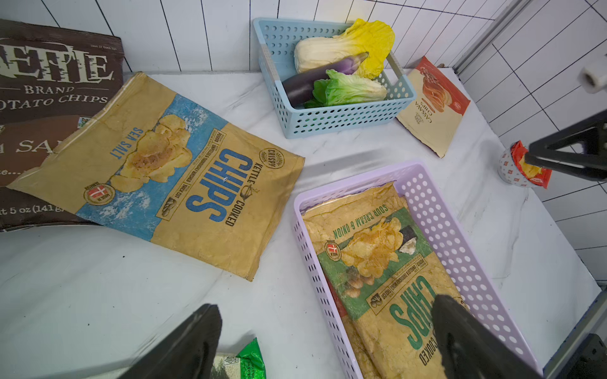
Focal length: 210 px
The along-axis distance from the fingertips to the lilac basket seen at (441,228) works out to 23.7 cm.
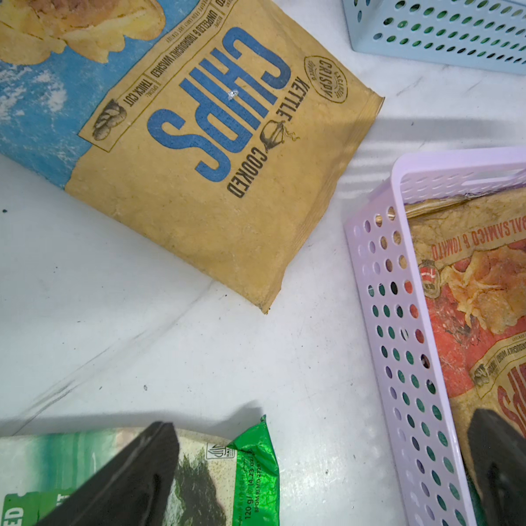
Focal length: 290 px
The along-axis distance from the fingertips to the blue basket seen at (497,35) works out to 28.2 cm.
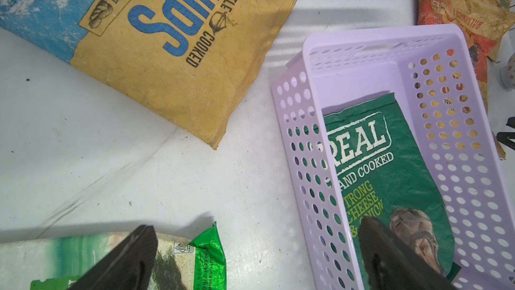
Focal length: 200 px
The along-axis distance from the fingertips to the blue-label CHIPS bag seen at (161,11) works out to 14.5 cm.
